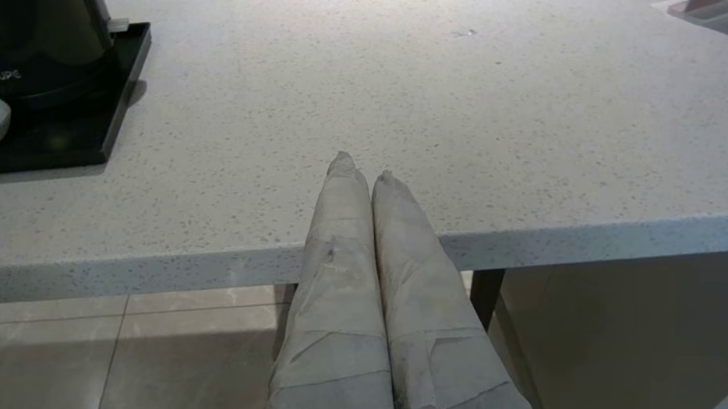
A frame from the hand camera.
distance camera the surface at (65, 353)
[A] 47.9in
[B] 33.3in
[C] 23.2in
A
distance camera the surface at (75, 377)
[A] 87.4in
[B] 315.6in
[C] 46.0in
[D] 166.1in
C
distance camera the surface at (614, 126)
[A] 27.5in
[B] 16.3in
B
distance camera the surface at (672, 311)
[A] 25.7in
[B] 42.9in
A
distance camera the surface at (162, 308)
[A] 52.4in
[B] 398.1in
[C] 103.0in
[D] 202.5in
A
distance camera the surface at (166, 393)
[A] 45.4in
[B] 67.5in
A
